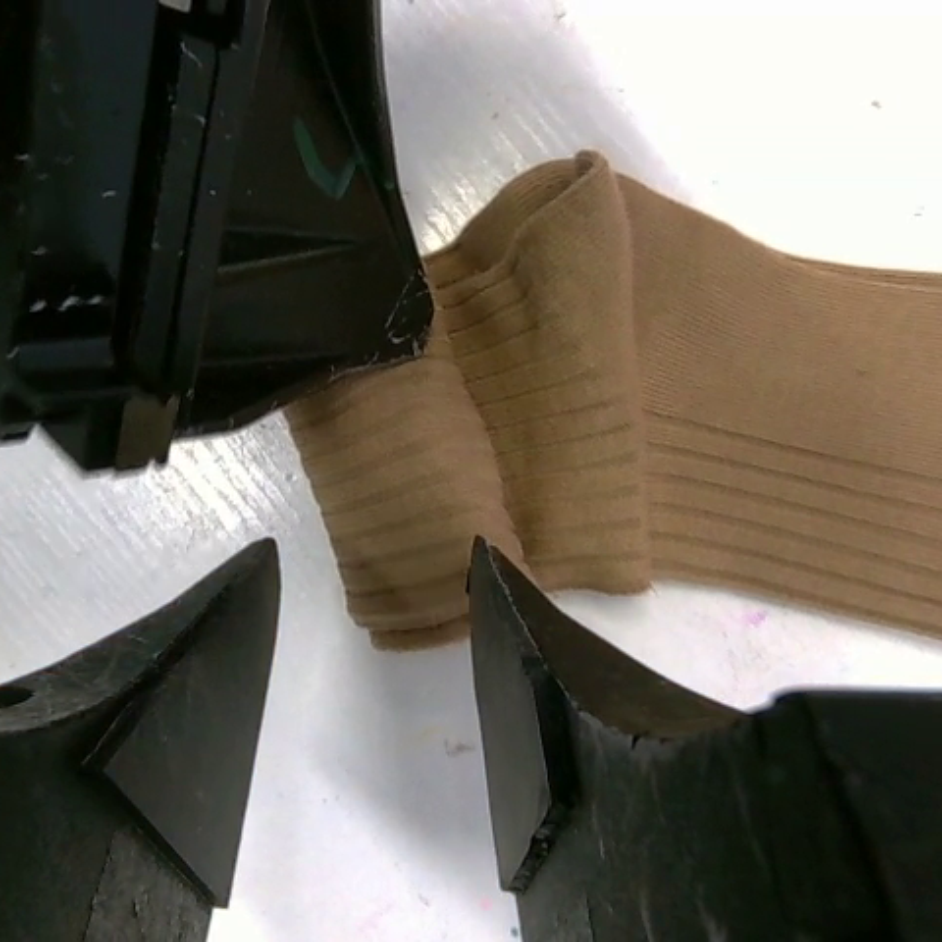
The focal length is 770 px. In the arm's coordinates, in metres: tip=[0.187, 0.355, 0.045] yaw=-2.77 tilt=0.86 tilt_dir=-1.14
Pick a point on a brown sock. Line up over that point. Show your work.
Brown sock: at (650, 393)
Where the gripper would land: (379, 552)
Offset right in the picture ~ 0.060 m
Offset up in the picture ~ 0.035 m
Picture right, in the arm's axes = (cos(yaw), sin(yaw)) = (cos(-2.77), sin(-2.77)) = (-0.932, -0.363)
Picture up, in the arm's axes = (-sin(yaw), cos(yaw)) = (0.363, -0.932)
Move = offset right * picture right + offset up * picture up = 0.060 * (-0.932, -0.363) + 0.035 * (0.363, -0.932) = (-0.043, -0.054) m
New position = tip + move = (0.187, 0.355) + (-0.043, -0.054) = (0.144, 0.301) m
Distance to move = sqrt((-0.043)**2 + (-0.054)**2) = 0.069 m
Lined up before moving (within 0.02 m)? 0.069 >= 0.02, so no
